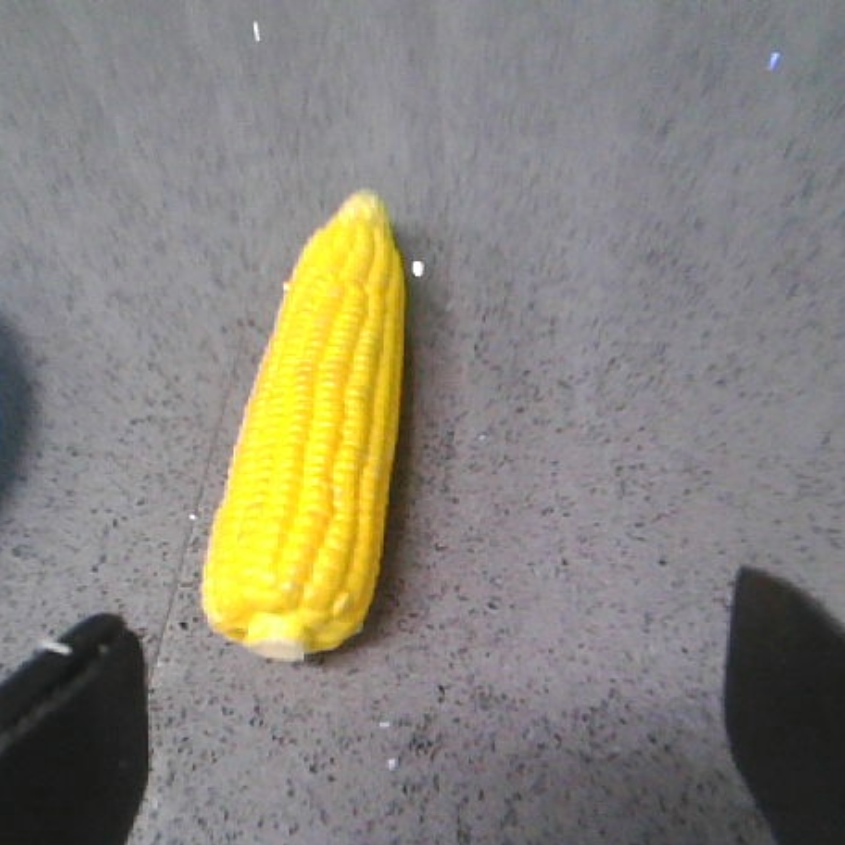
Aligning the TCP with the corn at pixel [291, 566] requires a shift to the left.
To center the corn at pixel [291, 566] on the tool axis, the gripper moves 3.9 centimetres to the left and 5.1 centimetres down.
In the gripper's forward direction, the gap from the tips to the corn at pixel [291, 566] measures 11.7 centimetres.
